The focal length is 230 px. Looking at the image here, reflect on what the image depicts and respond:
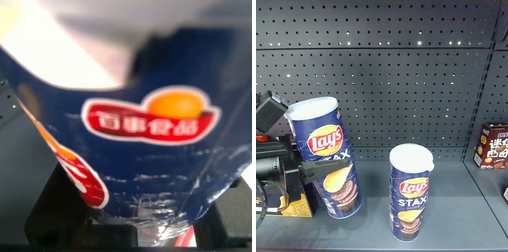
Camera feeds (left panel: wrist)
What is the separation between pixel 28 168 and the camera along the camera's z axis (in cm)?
31.0

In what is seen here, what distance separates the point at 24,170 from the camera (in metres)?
0.308

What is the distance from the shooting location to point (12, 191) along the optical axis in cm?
28.8

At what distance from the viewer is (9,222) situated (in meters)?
0.266

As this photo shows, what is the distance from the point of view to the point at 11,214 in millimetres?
271

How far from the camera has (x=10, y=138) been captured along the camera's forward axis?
33.7cm

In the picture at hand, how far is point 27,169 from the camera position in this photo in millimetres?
309
